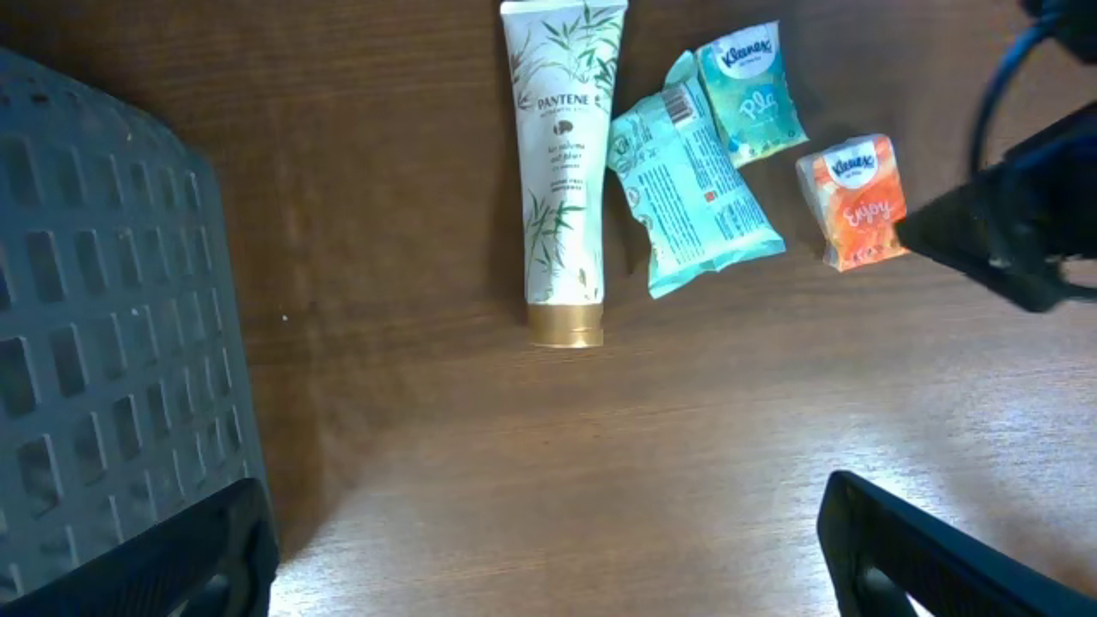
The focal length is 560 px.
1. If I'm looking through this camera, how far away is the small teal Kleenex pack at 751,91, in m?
Roughly 0.323 m from the viewpoint.
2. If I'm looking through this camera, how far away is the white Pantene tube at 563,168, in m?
Roughly 0.321 m from the viewpoint.
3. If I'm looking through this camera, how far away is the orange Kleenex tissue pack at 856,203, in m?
Roughly 0.338 m from the viewpoint.
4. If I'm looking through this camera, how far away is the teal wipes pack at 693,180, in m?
Roughly 0.325 m from the viewpoint.
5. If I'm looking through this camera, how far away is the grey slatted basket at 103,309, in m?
Roughly 0.233 m from the viewpoint.
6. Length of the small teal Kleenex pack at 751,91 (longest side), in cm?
I'd put the small teal Kleenex pack at 751,91 at 7.2 cm.
